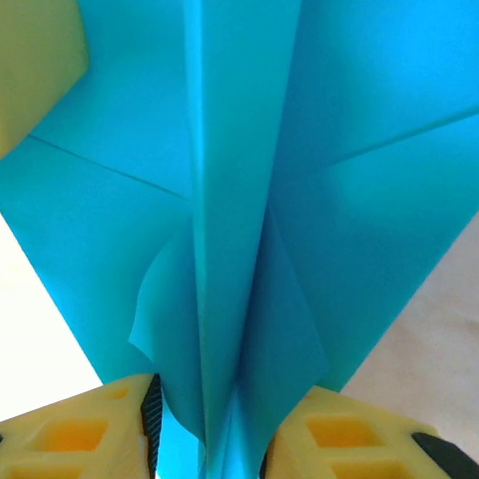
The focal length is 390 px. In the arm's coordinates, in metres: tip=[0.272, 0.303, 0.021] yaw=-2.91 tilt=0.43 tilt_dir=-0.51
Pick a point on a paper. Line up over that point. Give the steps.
Paper: pixel (367, 119)
Going straight down, the gripper lands at: (207, 392)
Error right in the image ≈ 0.031 m
Error up in the image ≈ 0.062 m
Image right, in the arm's axes = (cos(yaw), sin(yaw)) = (cos(-2.91), sin(-2.91)) = (-0.973, -0.230)
Image up, in the arm's axes = (-sin(yaw), cos(yaw)) = (0.230, -0.973)
Move = error right × image right + error up × image up = 0.031 × (-0.973, -0.230) + 0.062 × (0.230, -0.973) = (-0.016, -0.067) m
Target = tip + move = (0.272, 0.303) + (-0.016, -0.067) = (0.256, 0.236) m
Distance to move = √((-0.016)² + (-0.067)²) = 0.069 m
Lined up before moving (within 0.02 m)? 0.069 ≥ 0.02, so no
